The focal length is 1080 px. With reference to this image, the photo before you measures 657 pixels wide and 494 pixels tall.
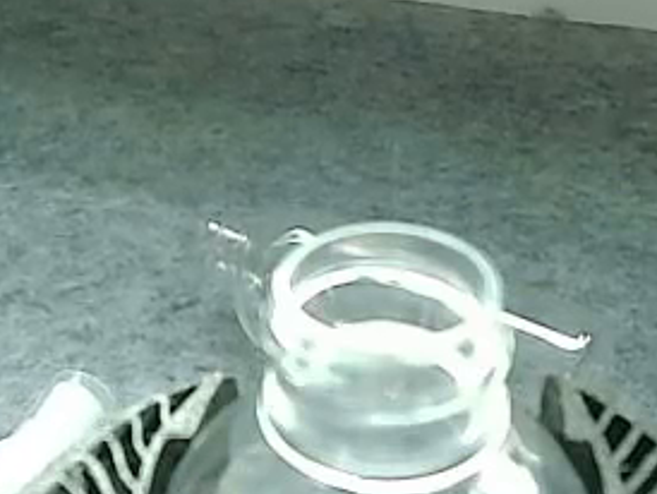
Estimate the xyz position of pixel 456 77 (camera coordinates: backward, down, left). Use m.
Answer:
(-0.416, -0.066, -0.050)

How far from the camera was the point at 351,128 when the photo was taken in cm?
39.0

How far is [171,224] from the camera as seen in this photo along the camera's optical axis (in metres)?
0.344

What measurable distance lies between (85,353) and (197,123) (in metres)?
0.120

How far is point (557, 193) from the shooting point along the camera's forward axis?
1.174ft

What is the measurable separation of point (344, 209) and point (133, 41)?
14.2 cm

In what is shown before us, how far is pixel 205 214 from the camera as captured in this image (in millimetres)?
349

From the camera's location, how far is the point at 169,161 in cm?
37.3

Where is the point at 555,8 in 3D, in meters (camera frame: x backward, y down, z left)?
(-0.454, -0.102, -0.097)

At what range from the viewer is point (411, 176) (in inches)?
14.36

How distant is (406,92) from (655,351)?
15.3 cm

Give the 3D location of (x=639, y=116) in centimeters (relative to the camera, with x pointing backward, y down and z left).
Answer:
(-39.5, -4.8, -11.5)

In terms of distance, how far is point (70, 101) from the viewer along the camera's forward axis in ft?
1.325

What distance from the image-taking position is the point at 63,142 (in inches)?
15.02

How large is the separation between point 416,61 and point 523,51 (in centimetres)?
4.5

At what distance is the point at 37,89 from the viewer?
410 mm
